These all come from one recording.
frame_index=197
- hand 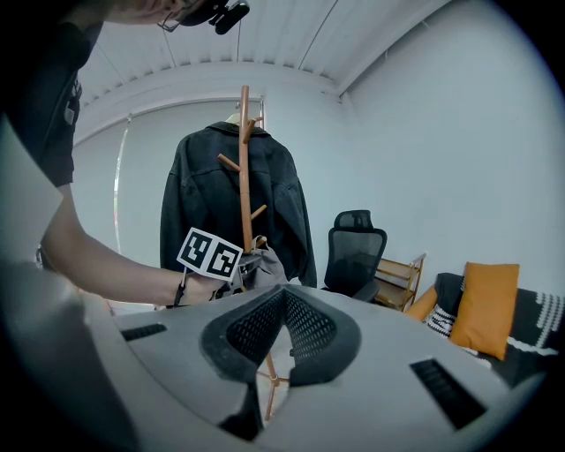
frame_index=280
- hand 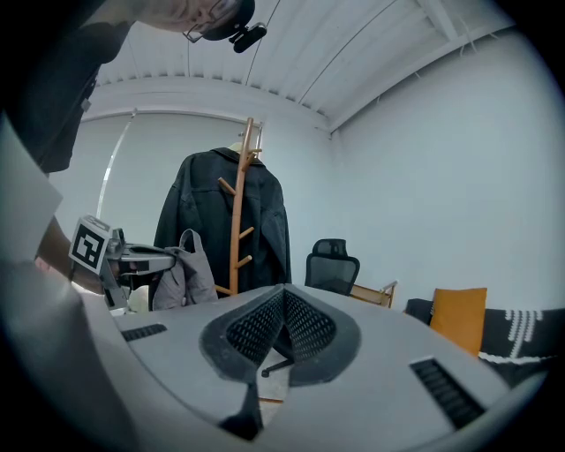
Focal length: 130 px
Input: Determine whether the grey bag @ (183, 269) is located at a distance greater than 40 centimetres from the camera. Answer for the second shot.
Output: no
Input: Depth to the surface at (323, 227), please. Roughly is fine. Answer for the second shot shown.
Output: 164 centimetres
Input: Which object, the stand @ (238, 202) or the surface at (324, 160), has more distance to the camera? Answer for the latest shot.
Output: the surface at (324, 160)
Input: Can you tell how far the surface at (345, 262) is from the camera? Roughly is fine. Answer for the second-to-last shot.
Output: 109 centimetres
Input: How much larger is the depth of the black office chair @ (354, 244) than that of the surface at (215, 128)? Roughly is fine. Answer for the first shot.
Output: 64 centimetres
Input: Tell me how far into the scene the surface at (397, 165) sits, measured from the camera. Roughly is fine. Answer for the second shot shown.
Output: 104 centimetres
